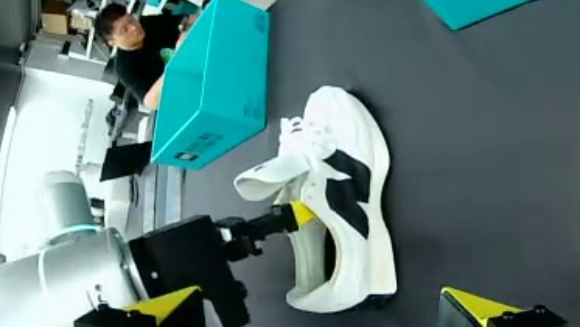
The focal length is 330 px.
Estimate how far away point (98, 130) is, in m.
3.81
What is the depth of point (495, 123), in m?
0.30
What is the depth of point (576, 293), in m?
0.21
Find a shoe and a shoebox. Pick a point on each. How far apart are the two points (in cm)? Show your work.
Shoe: at (331, 161), depth ≈ 37.2 cm
Shoebox: at (213, 98), depth ≈ 55.6 cm
Difference in the image plane ≈ 24.0 cm
Depth difference = 55.6 − 37.2 = 18.4 cm
Total distance = √(difference in the image plane² + depth difference²) = √(24.0² + 18.4²) = 30.2 cm
